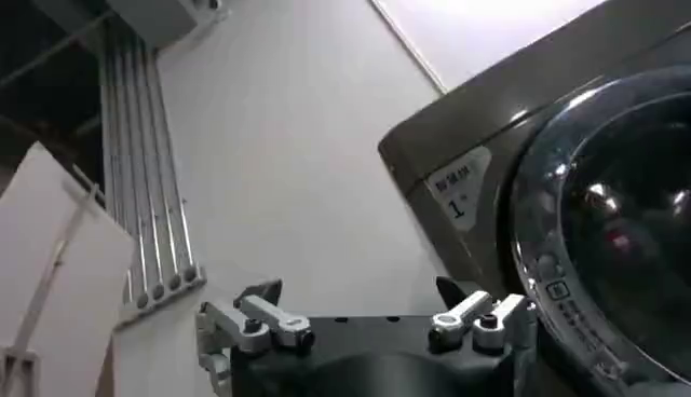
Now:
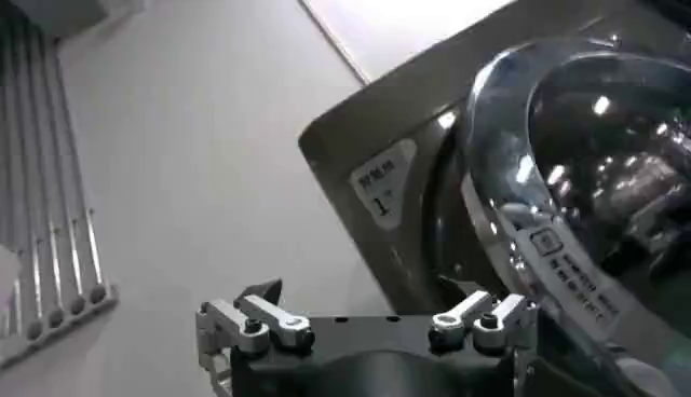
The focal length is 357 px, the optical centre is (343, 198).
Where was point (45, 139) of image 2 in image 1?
[148, 137]
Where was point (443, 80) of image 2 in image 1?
[520, 88]
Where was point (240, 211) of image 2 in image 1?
[313, 206]
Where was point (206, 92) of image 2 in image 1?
[283, 93]
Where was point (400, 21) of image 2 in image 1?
[472, 18]
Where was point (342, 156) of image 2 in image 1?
[420, 162]
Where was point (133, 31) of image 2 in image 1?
[218, 38]
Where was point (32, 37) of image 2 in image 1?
[137, 47]
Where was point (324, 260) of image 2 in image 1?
[391, 255]
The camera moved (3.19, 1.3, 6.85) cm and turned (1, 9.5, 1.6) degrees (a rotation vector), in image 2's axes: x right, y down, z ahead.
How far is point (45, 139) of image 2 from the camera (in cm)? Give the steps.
In image 1: (148, 137)
Lens distortion: small
Corrected for the turn = (148, 137) rotated by (-1, -9.5, -1.6) degrees = (62, 144)
Shift in x = 62 − 45 = 17 px
Pixels from centre = 62 − 343 = -281 px
Depth = (focal length × move right − pixels from centre × move ahead) / shift = (357 × 3.19 − (-281) × 6.85) / 17 = (1138.83 − (-1924.85)) / 17 = 3063.68 / 17 = 180.2 cm
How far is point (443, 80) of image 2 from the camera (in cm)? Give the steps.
In image 1: (520, 88)
Lens distortion: small
Corrected for the turn = (520, 88) rotated by (-1, -9.5, -1.6) degrees = (448, 98)
Shift in y = 98 − 80 = 18 px
Pixels from centre = 98 − 198 = -100 px
Depth = (focal length × move down − pixels from centre × move ahead) / shift = (357 × 1.3 − (-100) × 6.85) / 18 = (464.1 − (-685)) / 18 = 1149.1 / 18 = 63.8 cm
